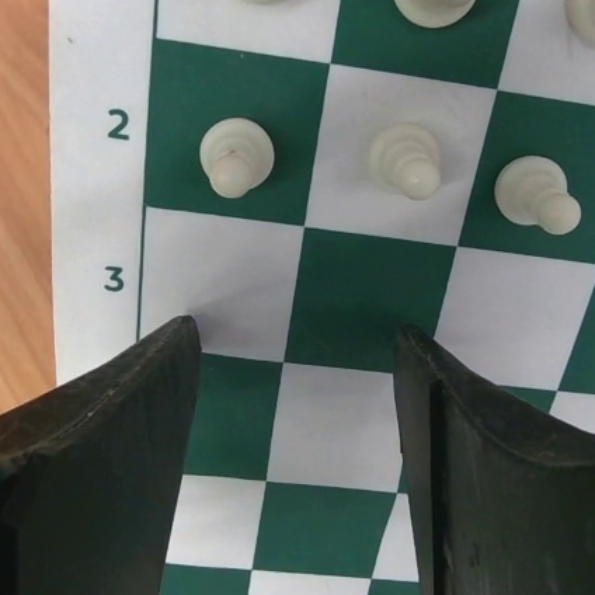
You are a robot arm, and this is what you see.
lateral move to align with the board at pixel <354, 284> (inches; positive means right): 0.6
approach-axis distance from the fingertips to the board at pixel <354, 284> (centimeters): 0.9
